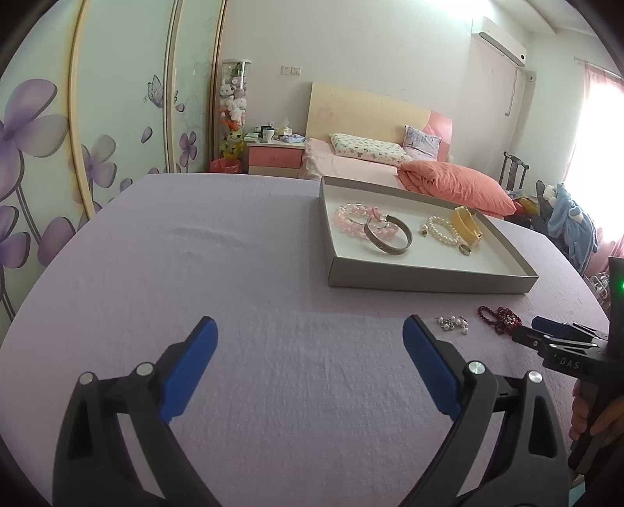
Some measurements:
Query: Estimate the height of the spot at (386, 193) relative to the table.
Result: 2.5 cm
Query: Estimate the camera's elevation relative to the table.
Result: 15.9 cm
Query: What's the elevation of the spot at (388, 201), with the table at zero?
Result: 1.7 cm
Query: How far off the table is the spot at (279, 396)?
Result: 0.0 cm
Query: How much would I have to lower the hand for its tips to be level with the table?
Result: 5.2 cm
